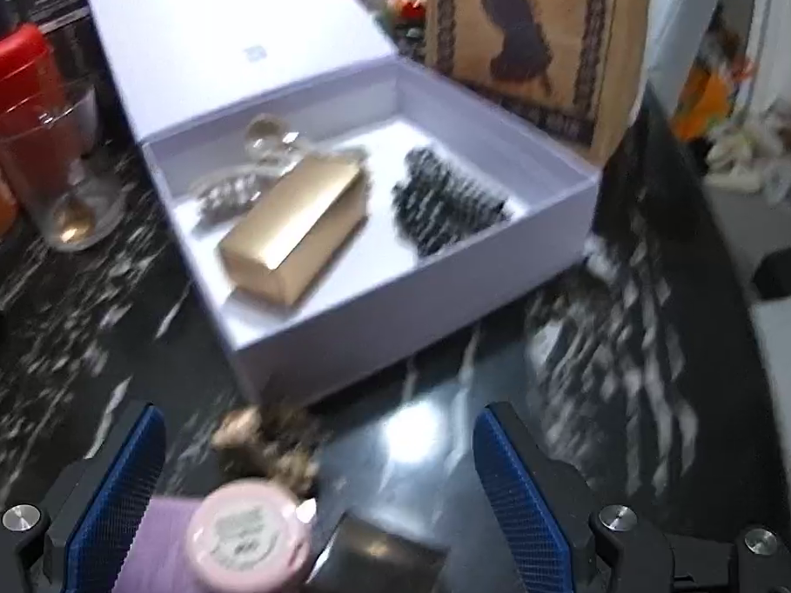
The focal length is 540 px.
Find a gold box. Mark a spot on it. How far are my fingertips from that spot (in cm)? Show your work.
Where the fingertips would meet: pixel (324, 411), depth ≈ 12.9 cm
Gold box: pixel (275, 253), depth ≈ 28.7 cm
Ahead = object depth − fingertip depth = 28.7 − 12.9 = 15.8 cm
Right of the fingertips ≈ -2.5 cm
Down from the fingertips ≈ -4.2 cm
Straight-line distance = √(ahead² + right² + down²) = √(15.8² + (-2.5)² + (-4.2)²) = 16.5 cm
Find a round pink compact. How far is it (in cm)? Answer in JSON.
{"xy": [245, 539], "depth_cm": 17.8}
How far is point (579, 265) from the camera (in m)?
0.304
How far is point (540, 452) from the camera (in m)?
0.093
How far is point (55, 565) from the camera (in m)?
0.065
